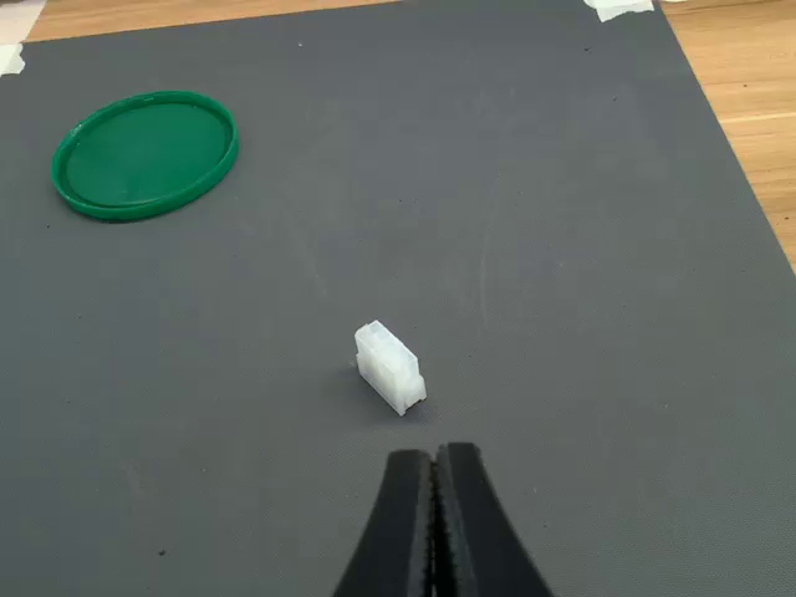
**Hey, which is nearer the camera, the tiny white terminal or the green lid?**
tiny white terminal

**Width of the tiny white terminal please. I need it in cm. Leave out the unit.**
3.3

